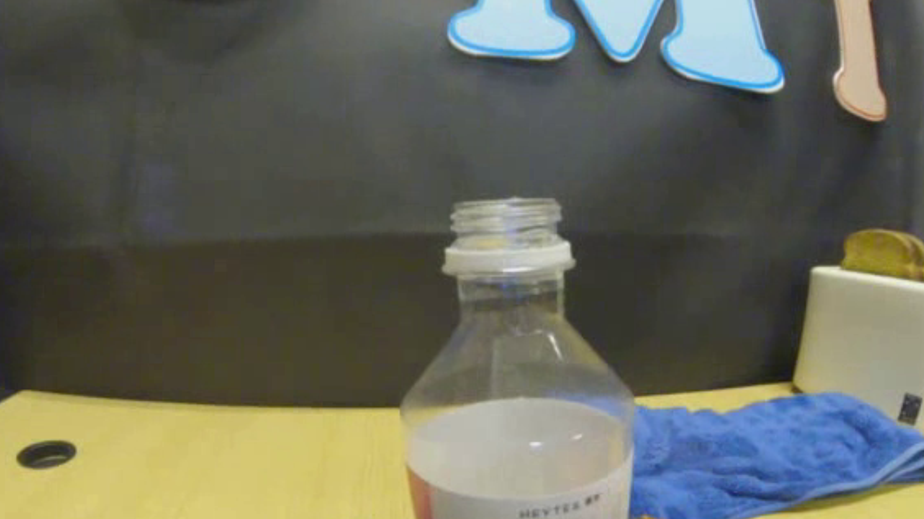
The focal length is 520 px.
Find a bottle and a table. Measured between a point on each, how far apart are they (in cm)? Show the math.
Bottle: at (518, 478), depth ≈ 11.0 cm
Table: at (117, 511), depth ≈ 26.5 cm
Offset in the image plane ≈ 27.8 cm
Depth offset = 26.5 - 11.0 = 15.5 cm
Total distance = √(offset in the image plane² + depth offset²) = √(27.8² + 15.5²) = 31.8 cm
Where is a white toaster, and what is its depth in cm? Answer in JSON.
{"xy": [900, 328], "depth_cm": 39.9}
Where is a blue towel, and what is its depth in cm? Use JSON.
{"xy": [764, 457], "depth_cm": 33.8}
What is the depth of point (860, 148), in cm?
52.8
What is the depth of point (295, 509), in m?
0.309
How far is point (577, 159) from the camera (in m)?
0.464
